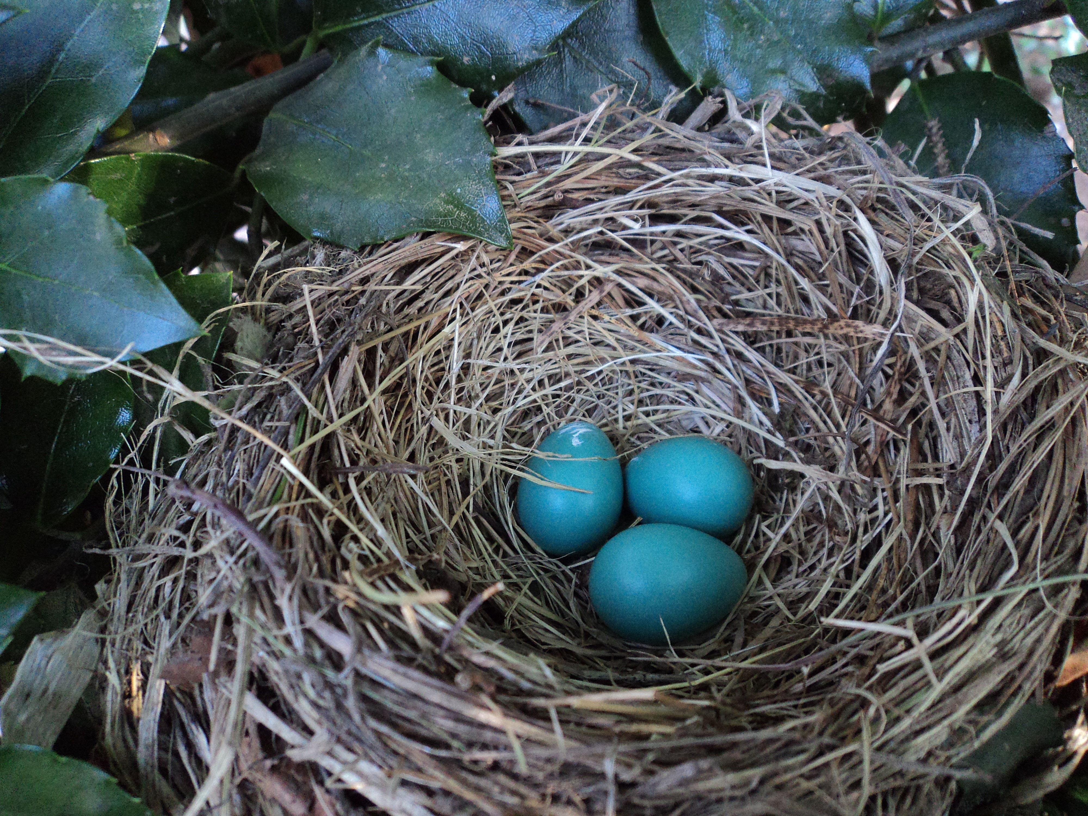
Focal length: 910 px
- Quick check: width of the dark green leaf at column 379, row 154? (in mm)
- 36mm
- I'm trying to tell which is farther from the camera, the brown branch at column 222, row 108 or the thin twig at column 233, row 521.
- The brown branch
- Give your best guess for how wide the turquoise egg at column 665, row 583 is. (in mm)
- 22mm
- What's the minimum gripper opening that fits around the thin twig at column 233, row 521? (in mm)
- 3mm
